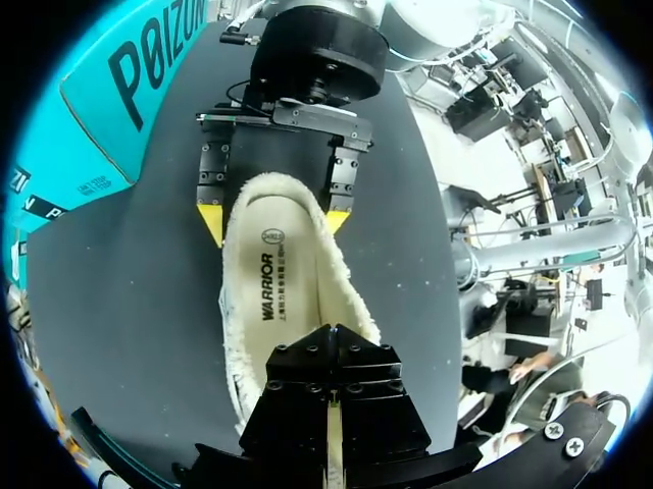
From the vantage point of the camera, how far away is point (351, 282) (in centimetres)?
20.9

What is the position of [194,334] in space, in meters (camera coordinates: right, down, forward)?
(-0.119, 0.073, 0.148)

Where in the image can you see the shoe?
[281,275]

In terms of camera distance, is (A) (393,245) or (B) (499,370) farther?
(B) (499,370)

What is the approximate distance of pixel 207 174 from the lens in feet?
0.402

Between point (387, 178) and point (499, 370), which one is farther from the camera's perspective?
point (499, 370)

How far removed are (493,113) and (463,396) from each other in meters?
2.374

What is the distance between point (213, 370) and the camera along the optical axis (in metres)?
0.148

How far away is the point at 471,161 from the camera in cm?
170.0

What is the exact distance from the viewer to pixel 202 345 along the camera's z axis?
149mm

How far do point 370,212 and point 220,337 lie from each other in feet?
0.640

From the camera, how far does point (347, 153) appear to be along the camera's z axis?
6.12 inches

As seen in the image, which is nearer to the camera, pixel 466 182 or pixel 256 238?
pixel 256 238

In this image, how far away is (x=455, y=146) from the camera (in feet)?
5.276

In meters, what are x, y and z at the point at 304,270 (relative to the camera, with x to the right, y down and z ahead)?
(-0.022, 0.016, 0.167)

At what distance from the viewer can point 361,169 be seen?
0.236 m

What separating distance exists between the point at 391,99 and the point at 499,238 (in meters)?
1.585

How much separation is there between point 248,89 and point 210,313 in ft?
0.588
